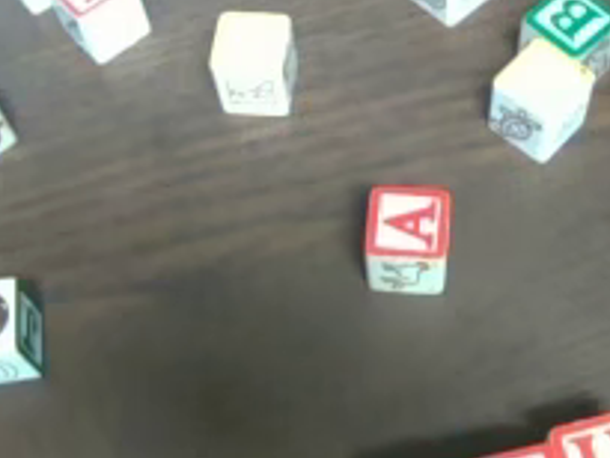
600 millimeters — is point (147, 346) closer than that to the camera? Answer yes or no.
yes
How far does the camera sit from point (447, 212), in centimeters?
about 36.0 centimeters
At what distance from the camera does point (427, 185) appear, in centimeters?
about 40.0 centimeters
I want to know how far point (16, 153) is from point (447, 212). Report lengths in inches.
about 7.5 inches
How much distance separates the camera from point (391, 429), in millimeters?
about 351 millimeters
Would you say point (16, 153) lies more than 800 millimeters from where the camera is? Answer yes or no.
no
